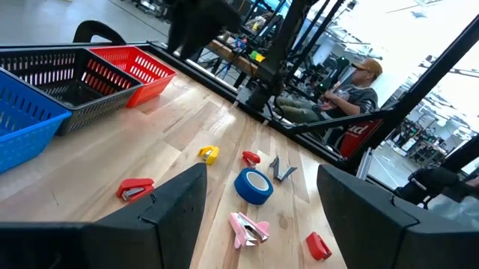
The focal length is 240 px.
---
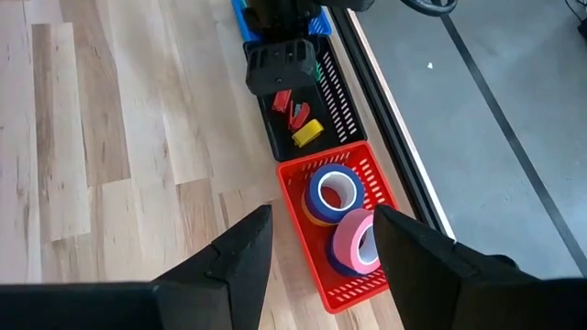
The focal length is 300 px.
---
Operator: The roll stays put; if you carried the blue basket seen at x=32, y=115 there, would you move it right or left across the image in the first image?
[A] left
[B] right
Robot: [B] right
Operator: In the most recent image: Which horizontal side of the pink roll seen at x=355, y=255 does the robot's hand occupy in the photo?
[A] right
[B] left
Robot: [B] left
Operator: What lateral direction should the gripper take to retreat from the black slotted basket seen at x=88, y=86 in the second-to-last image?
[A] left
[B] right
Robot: [B] right
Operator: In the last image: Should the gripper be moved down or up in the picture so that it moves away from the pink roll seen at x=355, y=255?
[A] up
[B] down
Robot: [A] up
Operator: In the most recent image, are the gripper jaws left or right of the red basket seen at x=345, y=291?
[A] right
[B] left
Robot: [B] left
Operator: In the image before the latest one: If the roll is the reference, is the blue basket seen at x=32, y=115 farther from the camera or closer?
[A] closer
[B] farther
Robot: [A] closer
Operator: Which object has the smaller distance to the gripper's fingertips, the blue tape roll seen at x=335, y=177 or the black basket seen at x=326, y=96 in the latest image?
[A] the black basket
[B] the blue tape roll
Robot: [B] the blue tape roll
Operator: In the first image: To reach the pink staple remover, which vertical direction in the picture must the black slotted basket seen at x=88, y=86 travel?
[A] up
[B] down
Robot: [B] down
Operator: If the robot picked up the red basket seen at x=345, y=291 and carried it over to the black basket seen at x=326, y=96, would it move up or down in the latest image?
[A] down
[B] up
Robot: [B] up
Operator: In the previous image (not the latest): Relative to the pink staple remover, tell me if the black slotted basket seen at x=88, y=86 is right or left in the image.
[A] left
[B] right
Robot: [A] left
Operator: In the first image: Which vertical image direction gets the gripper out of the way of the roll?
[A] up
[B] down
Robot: [A] up
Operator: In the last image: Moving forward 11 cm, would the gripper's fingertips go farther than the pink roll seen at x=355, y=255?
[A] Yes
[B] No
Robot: [B] No
